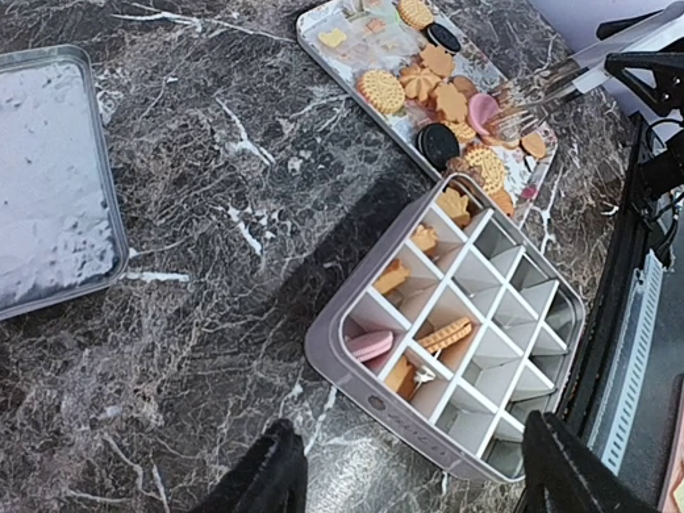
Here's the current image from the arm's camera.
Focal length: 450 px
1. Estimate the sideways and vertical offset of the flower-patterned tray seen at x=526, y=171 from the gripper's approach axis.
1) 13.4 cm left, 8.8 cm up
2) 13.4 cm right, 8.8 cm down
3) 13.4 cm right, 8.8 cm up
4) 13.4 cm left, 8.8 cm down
2)
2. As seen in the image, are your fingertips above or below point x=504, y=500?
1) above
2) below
1)
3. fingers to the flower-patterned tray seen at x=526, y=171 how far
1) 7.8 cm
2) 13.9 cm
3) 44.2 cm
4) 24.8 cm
3)
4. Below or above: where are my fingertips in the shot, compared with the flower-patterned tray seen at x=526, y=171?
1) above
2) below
2)
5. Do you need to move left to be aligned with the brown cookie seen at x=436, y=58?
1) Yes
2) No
2)
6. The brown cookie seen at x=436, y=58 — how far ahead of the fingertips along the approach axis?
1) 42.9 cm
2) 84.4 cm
1)
